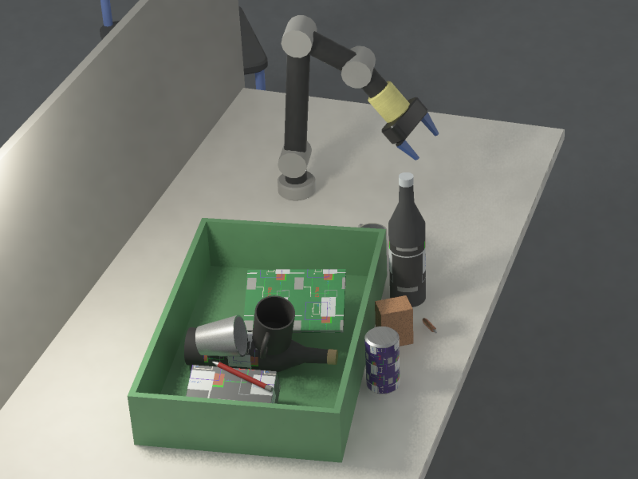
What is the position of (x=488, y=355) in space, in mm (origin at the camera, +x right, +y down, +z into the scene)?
(444, 304, 4279)

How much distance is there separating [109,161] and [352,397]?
0.804 meters

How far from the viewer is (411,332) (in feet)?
10.823

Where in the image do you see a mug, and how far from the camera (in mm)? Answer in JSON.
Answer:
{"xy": [273, 325], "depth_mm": 3233}

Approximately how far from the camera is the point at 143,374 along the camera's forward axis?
10.119ft

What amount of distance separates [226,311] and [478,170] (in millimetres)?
775

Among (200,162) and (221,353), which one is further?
(200,162)

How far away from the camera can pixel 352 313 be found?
3.406m

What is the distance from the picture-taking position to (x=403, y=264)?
132.21 inches

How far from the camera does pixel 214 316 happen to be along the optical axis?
341.8 cm

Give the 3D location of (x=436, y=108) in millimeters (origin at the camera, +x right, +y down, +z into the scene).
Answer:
(386, -430, 5357)

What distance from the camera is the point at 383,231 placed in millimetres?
3445

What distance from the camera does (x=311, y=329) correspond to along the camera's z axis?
10.670 feet

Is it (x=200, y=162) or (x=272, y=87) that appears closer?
(x=200, y=162)

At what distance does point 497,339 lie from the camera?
14.215 feet

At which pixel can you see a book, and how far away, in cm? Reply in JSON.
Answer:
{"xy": [305, 294], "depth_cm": 329.2}

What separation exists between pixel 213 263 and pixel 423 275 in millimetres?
481

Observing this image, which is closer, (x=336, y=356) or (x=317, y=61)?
(x=336, y=356)

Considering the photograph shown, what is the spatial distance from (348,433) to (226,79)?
1.311 meters
